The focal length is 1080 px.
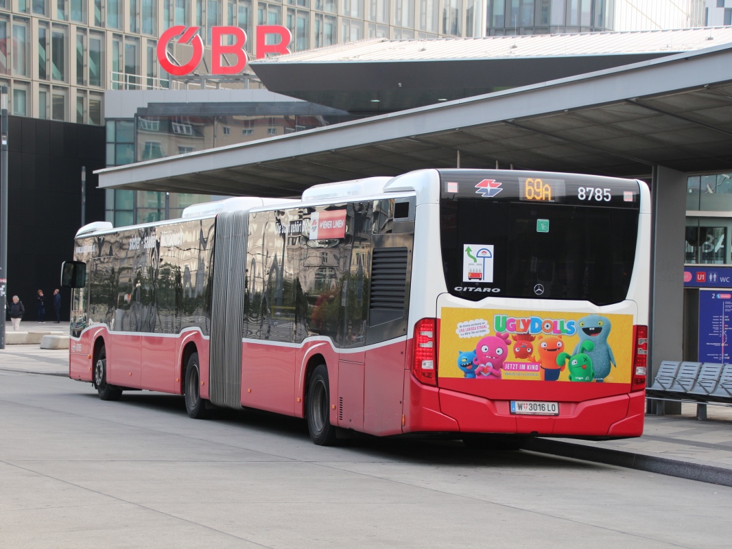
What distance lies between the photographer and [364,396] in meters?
11.6

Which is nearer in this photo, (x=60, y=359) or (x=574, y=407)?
(x=574, y=407)

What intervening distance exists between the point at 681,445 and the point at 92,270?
39.2ft

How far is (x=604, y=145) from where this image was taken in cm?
1612

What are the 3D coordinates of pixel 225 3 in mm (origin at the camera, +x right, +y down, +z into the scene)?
(-9109, -17573, 69730)

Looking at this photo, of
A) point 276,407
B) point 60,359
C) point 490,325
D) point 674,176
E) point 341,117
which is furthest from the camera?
point 341,117

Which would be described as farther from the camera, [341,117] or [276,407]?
[341,117]

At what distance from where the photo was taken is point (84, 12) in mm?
63401

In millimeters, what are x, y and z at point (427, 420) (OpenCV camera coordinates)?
(609, 1453, 10736)

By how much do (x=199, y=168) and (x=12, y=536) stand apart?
16.4 meters

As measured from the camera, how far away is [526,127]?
51.0 feet

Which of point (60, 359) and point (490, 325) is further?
point (60, 359)

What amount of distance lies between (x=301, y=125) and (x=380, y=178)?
36.4m

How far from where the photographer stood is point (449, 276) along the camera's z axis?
35.7ft

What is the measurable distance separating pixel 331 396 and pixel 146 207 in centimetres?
4224

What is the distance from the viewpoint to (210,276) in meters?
15.9

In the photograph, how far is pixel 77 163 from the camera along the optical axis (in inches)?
2412

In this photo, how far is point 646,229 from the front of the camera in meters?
11.6

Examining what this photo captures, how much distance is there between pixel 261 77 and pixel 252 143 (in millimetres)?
16672

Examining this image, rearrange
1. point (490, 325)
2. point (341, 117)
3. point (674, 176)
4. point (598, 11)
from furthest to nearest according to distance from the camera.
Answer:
point (598, 11) → point (341, 117) → point (674, 176) → point (490, 325)

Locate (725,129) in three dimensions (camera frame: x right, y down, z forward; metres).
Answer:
(4.76, -1.92, 14.28)

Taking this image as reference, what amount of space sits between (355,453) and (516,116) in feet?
17.9

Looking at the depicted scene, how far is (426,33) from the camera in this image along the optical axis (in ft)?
259
